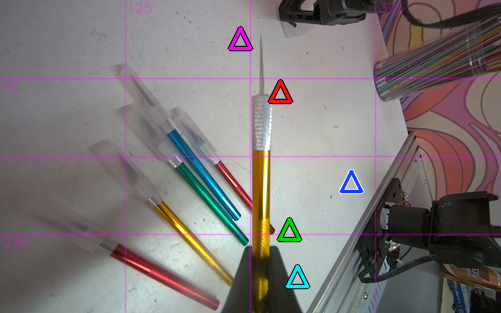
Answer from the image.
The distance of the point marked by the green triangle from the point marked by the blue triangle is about 15.2 cm.
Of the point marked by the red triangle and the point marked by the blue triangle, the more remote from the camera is the point marked by the blue triangle.
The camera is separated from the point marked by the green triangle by 21.9 cm.
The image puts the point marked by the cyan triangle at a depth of 22.2 cm.
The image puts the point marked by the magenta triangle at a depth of 19.6 cm.
